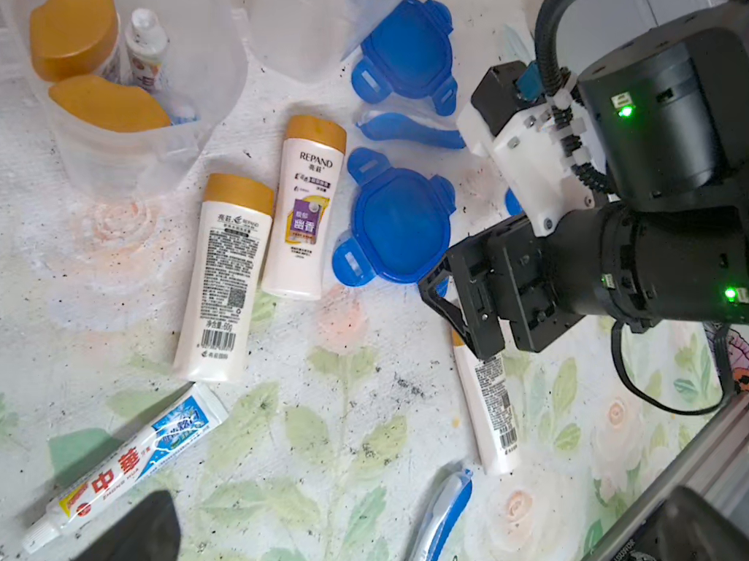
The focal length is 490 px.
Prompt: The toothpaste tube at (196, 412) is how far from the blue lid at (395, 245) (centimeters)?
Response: 16.6

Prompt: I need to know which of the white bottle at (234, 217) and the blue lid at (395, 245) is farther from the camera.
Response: blue lid

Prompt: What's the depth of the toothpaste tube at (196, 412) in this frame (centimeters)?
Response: 29.2

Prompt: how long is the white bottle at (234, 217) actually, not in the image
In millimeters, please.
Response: 118

